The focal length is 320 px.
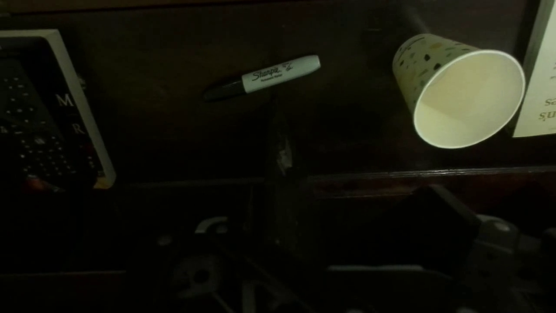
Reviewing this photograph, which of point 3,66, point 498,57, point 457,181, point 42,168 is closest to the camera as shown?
point 498,57

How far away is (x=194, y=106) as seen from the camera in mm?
389

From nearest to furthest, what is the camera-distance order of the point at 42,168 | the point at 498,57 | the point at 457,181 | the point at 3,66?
the point at 498,57
the point at 3,66
the point at 42,168
the point at 457,181

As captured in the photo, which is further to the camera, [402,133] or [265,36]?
[402,133]

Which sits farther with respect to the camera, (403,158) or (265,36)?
(403,158)

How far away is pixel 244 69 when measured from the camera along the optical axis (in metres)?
0.363

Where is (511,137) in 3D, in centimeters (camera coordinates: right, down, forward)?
(28.5, -2.7, 39.2)

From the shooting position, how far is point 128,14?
332 millimetres

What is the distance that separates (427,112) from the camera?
321 millimetres

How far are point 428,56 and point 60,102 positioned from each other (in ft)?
1.264

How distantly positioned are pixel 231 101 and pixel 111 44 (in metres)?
0.142

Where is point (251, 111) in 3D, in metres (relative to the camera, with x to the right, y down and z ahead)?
(-0.035, -0.059, 0.392)

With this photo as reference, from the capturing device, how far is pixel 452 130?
0.986 feet

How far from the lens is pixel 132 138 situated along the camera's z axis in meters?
0.415

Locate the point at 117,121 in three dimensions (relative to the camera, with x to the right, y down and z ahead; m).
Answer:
(-0.205, -0.047, 0.402)

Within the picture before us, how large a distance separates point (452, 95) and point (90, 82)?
402 millimetres

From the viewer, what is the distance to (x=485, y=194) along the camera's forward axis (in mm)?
455

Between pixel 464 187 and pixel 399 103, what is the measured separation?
170 mm

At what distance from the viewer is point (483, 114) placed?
293mm

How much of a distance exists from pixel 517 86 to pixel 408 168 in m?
0.193

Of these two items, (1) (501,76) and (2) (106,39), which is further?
(2) (106,39)

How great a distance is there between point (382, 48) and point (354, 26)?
0.040 m

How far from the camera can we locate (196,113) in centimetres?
39.5
